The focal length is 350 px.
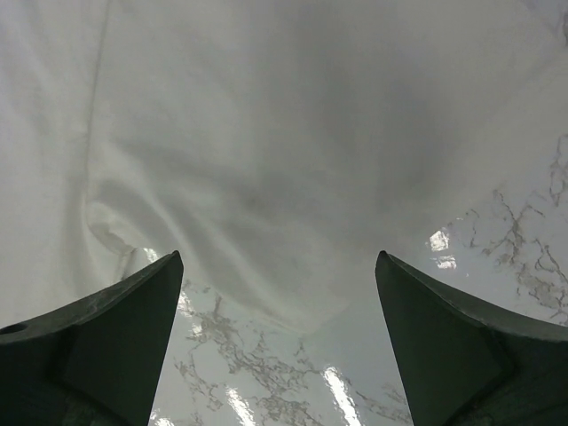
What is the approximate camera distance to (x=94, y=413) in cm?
8.1

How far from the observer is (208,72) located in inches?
6.49

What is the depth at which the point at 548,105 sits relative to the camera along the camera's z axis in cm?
14.0

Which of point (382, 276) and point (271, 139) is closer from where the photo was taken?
point (382, 276)

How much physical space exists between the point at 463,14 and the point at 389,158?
6.3 cm

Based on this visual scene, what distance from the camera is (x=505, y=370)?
0.209 feet

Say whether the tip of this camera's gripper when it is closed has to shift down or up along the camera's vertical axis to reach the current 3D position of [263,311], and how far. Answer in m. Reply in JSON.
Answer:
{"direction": "down", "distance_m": 0.035}

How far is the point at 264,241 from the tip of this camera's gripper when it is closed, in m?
0.04

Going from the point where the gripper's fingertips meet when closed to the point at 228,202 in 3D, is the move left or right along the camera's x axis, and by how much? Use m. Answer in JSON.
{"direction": "left", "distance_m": 0.026}

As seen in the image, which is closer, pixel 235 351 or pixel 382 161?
pixel 382 161

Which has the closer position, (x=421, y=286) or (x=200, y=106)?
(x=421, y=286)

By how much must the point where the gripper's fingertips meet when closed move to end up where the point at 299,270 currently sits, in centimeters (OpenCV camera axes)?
(1.1, 0.9, 3.7)

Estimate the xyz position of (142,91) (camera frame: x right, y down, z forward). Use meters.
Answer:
(-0.071, -0.062, 0.175)

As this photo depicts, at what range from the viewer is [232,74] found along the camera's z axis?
163mm

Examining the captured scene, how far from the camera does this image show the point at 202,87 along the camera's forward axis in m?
0.17

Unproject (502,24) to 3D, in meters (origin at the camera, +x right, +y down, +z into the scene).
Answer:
(0.087, -0.074, 0.135)

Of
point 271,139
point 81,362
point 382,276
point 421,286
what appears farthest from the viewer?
point 271,139

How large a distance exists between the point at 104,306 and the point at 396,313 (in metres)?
0.10

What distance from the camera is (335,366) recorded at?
200 millimetres

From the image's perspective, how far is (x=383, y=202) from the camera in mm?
166

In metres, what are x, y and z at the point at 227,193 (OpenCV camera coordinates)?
(-0.029, -0.011, 0.181)

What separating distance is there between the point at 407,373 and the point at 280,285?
89 mm

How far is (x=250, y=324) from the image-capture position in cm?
20.4

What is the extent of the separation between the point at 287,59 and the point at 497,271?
140 mm

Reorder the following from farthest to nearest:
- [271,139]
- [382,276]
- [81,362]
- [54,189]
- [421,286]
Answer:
1. [54,189]
2. [271,139]
3. [382,276]
4. [421,286]
5. [81,362]

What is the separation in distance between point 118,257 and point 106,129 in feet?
0.25

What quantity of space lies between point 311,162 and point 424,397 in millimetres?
106
